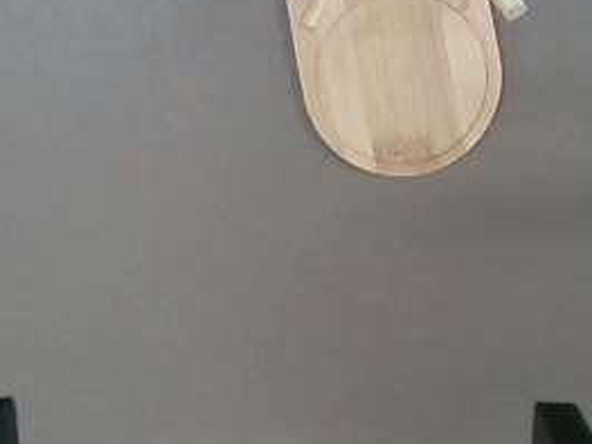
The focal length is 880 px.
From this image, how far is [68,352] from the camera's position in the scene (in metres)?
0.65

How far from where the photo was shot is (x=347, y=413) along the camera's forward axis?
0.66 m

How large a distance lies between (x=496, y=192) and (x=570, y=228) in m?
0.06

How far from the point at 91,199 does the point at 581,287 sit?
1.173 ft

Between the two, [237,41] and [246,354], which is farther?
[246,354]

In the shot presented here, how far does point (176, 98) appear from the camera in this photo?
60.8 centimetres

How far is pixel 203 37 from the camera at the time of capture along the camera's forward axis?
0.60 metres

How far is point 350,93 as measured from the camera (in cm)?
59.5

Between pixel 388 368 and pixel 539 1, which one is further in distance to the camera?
pixel 388 368

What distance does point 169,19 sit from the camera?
59.5 cm

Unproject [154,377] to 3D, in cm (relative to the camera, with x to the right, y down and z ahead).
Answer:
(-10.3, 11.1, 65.6)

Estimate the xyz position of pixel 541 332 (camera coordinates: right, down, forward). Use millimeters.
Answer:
(179, 79, 642)

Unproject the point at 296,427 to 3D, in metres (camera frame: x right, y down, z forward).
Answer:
(0.001, 0.149, 0.663)

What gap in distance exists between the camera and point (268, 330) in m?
0.65

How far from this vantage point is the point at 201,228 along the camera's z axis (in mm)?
629

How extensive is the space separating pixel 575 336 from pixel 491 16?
24.1 centimetres

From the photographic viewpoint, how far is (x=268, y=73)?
602 mm

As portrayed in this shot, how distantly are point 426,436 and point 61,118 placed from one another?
13.81 inches

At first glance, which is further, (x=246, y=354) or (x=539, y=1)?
(x=246, y=354)

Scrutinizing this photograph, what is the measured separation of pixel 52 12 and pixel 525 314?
1.305 ft

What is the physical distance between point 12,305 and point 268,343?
18.7cm
